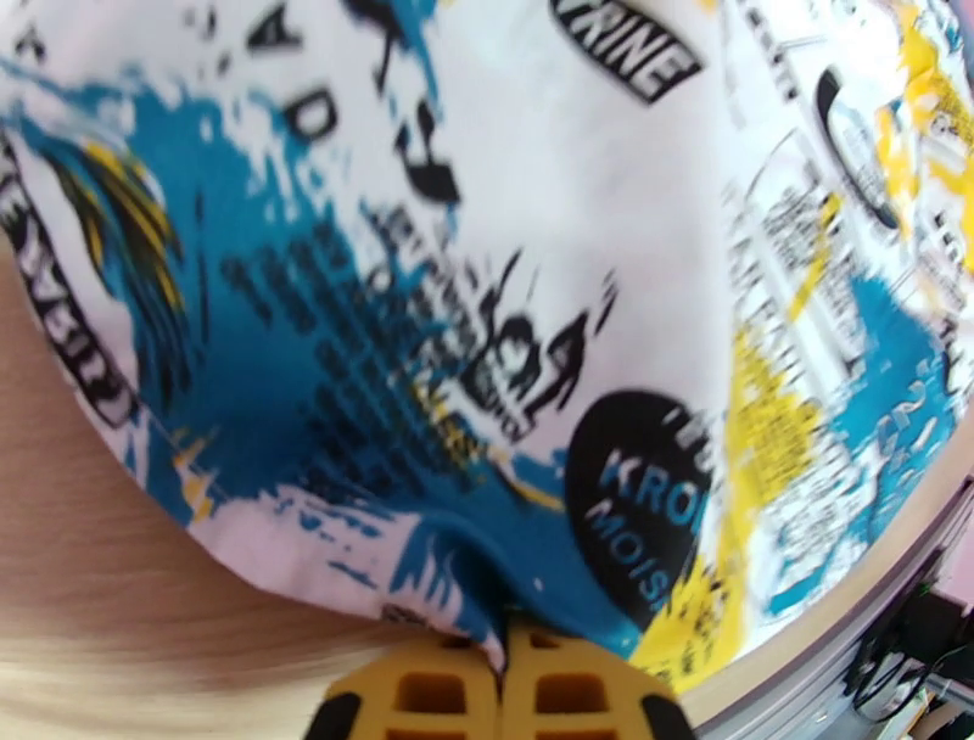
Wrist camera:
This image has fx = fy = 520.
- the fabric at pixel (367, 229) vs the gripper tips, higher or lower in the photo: higher
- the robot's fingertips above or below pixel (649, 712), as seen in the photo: above
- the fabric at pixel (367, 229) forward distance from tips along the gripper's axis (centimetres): 2.5
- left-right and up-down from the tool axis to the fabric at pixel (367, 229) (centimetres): left: 2.3 and up: 7.0
